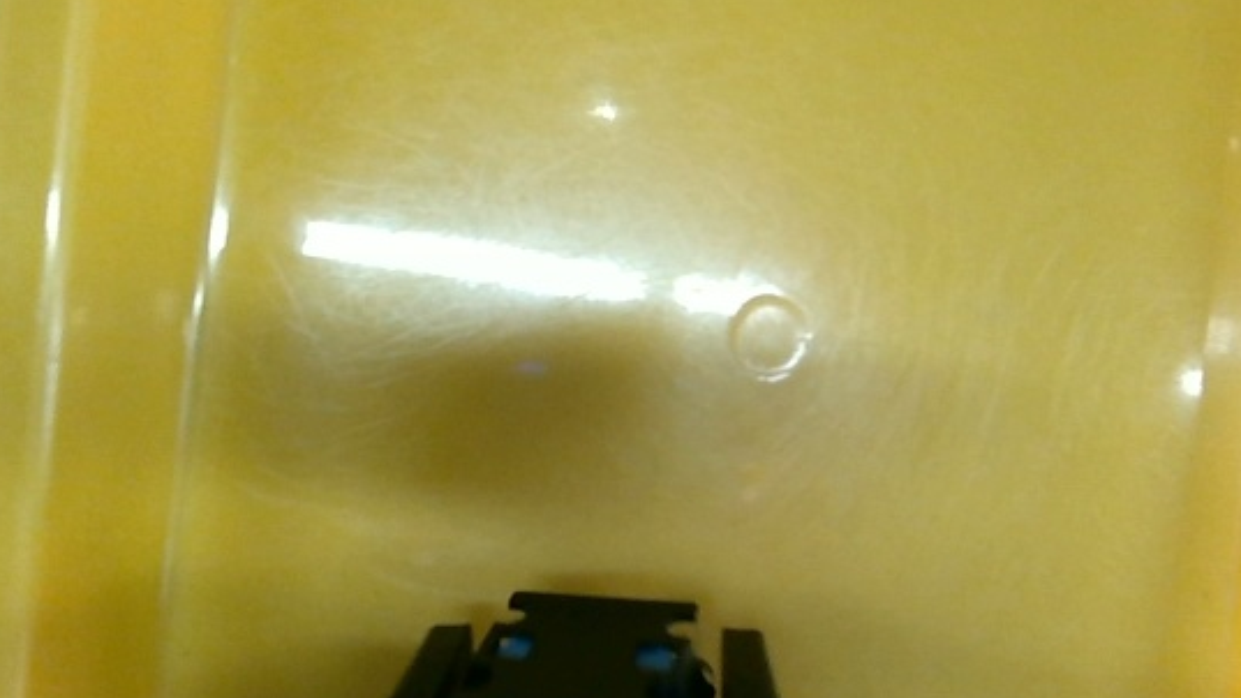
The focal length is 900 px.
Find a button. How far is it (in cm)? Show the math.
Position in the image: (770, 338)
Opposite edges: (741, 307), (798, 365)
Span in the image = sqrt((798 - 741)^2 + (365 - 307)^2) = 81 px
Actual span: about 1.6 cm
Depth = focal length * actual span / span in the image = 900 * 1.6 / 81 = 17.8 cm
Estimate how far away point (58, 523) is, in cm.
14.1
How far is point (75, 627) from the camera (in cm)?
14.6
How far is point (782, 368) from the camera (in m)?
0.178
